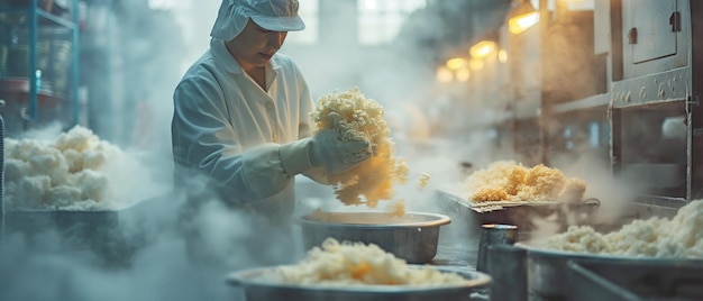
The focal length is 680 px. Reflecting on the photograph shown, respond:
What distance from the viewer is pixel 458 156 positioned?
8.41m

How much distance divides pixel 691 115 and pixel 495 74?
4662 mm

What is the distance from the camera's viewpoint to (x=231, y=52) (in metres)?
3.15

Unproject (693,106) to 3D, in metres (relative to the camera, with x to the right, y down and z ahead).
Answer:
(1.42, -0.18, 2.83)

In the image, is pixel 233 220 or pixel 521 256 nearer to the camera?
pixel 521 256

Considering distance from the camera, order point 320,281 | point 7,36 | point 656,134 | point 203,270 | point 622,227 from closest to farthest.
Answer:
point 320,281 < point 622,227 < point 203,270 < point 656,134 < point 7,36

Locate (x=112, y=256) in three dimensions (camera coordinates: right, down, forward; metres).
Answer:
(-1.33, 0.59, 3.80)

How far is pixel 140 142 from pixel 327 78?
20.0ft

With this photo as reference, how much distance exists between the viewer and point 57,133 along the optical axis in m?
6.02

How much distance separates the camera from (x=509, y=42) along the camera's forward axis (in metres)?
6.40

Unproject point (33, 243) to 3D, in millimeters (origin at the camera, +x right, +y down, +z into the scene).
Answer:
(-1803, 525, 3873)

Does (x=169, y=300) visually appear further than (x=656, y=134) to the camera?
No

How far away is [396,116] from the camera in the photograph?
13992 millimetres

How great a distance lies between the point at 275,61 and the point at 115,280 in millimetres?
1258

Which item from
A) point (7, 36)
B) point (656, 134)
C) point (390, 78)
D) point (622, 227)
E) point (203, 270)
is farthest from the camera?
point (390, 78)

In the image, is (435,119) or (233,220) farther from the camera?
(435,119)

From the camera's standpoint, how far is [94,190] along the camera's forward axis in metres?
4.18

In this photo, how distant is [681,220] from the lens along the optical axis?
6.97ft

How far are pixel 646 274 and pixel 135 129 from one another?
8.69 meters

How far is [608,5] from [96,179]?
128 inches

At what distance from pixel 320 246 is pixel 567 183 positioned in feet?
4.52

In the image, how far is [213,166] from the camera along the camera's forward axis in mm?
2723

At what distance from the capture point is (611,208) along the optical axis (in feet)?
11.6
